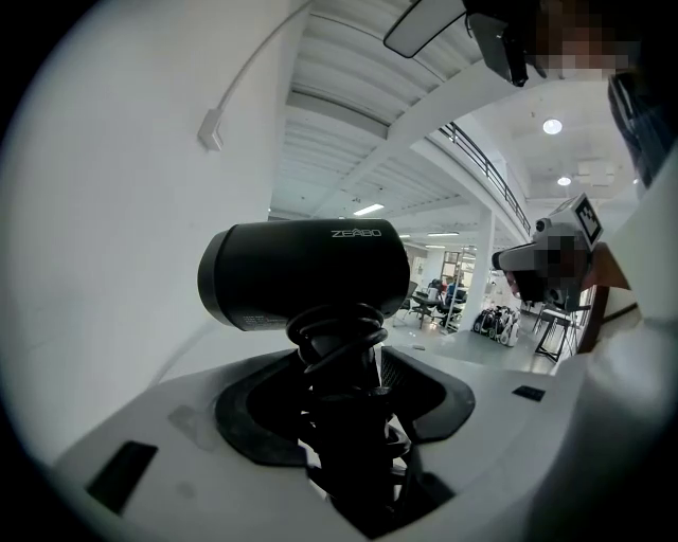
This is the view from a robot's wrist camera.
**Question:** Of the spot at (249, 320) and the spot at (393, 177), which is a longer way from the camera?
**Answer:** The spot at (393, 177)

**Question:** Of the spot at (298, 169) and the spot at (238, 311), which is a longer way from the camera?
**Answer:** The spot at (298, 169)

**Question:** Of the spot at (388, 170) and the spot at (302, 318), which is a longer way from the camera?
**Answer:** The spot at (388, 170)

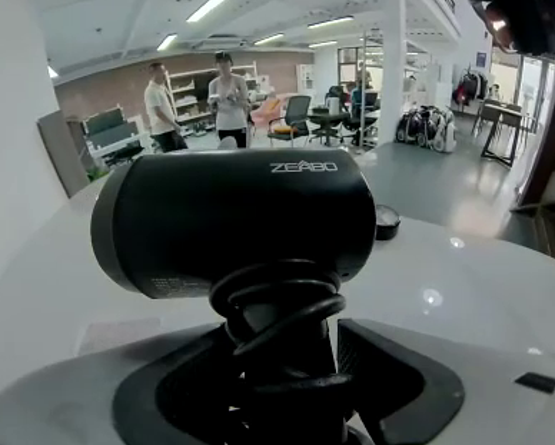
**Question:** Of the spot at (289, 46) and the spot at (145, 198), which is a longer way from the camera?
**Answer:** The spot at (289, 46)

**Question:** Of the spot at (249, 65) and the spot at (328, 140), which is a longer way from the camera?
**Answer:** The spot at (249, 65)

**Question:** Of the spot at (342, 168) and the spot at (461, 139), which is a longer way from the camera?
**Answer:** The spot at (461, 139)

